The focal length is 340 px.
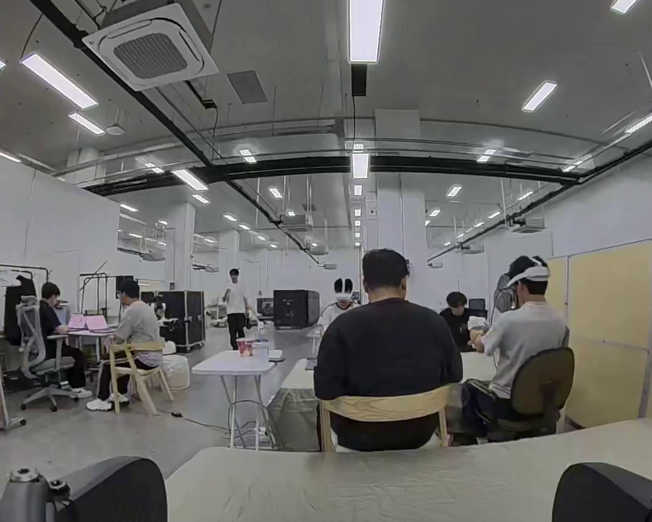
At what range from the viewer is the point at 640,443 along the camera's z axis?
786 millimetres

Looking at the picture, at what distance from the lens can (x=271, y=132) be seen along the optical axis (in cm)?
696.4

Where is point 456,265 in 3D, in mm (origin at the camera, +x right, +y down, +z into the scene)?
(2800, 75, 7040)

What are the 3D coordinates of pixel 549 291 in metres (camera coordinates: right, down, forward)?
(1.997, 0.238, 2.629)

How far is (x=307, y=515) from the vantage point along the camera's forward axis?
748mm

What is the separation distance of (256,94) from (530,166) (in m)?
5.839

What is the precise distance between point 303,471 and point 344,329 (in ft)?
1.737

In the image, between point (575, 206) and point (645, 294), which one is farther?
point (575, 206)

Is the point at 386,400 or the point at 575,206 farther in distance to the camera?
the point at 575,206

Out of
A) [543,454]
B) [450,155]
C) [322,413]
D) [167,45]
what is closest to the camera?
[543,454]

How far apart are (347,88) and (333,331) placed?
588.5 cm

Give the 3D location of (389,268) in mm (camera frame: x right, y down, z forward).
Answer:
(256, 28, 1372)

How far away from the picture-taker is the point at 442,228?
24.351ft

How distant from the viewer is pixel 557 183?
6901 millimetres

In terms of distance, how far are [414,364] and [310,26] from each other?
16.304 feet

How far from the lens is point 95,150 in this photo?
671.0 cm

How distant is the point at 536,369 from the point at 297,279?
21.805 ft

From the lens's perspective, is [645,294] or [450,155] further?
[450,155]

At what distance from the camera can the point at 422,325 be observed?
124.8cm

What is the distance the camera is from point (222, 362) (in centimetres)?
189.2

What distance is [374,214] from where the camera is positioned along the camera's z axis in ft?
22.819

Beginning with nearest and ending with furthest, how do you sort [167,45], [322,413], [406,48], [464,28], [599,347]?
[322,413] → [599,347] → [167,45] → [464,28] → [406,48]

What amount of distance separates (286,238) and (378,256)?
6638 millimetres
